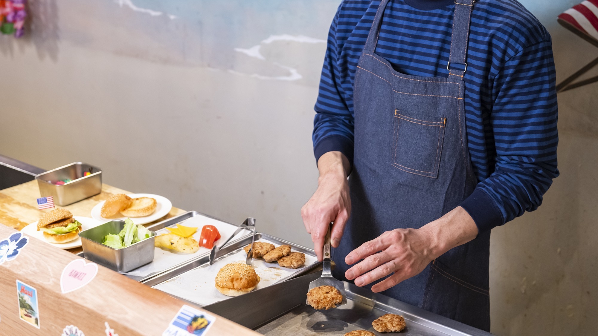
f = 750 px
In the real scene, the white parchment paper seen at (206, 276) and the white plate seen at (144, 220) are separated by 0.35m, point to point.
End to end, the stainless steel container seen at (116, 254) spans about 0.17m.
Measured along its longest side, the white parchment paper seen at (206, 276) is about 0.37m.
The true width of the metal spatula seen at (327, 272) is 0.07m.
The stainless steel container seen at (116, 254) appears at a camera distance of 1.69m.
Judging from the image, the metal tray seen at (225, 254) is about 0.40m long.
